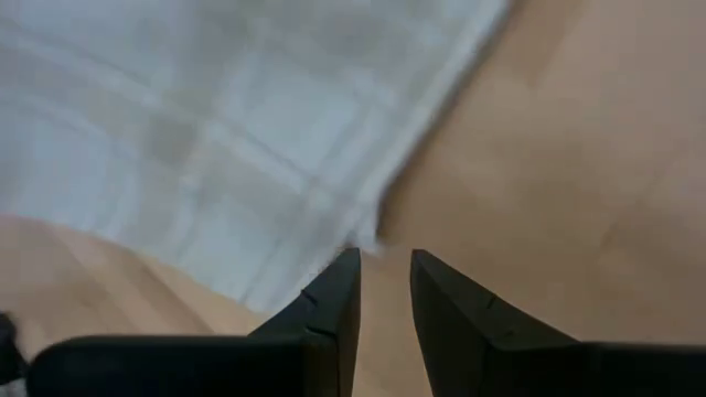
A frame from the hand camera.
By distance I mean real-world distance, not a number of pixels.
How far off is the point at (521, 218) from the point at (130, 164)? 22.7 cm
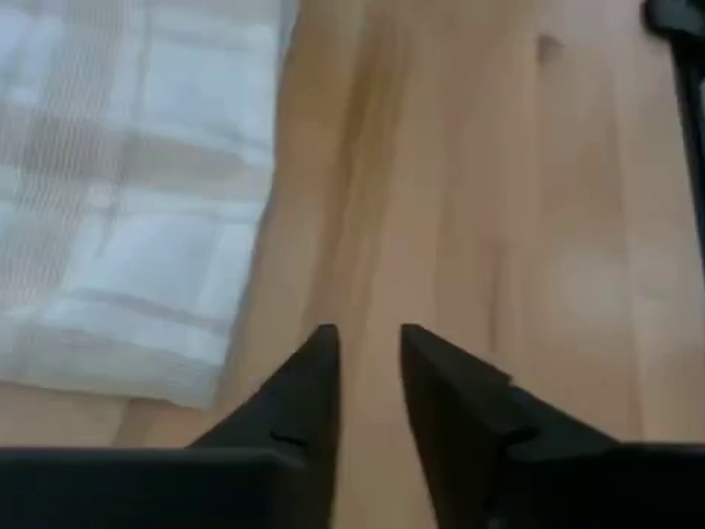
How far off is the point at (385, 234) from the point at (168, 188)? 7.8 cm
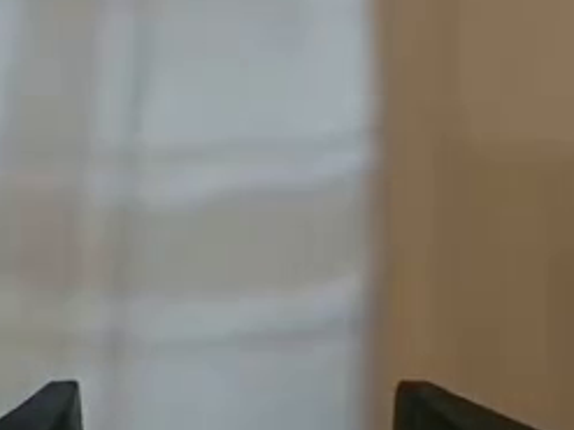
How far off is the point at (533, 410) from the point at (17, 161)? 11.0 cm
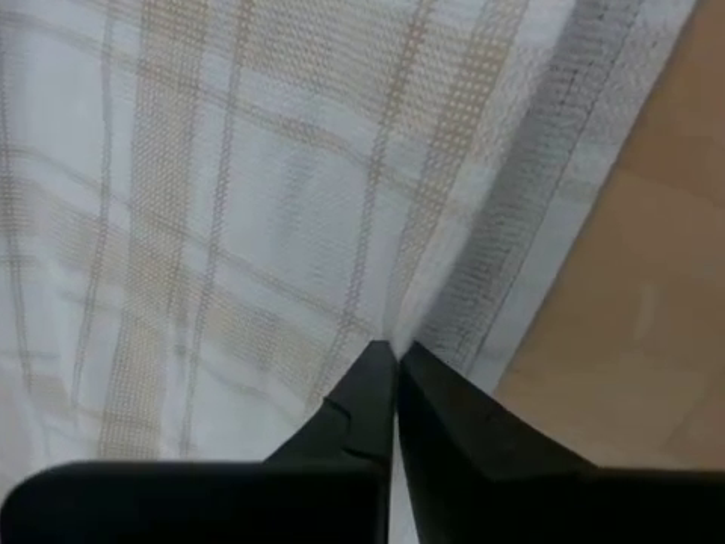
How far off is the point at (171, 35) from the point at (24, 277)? 10.0 cm
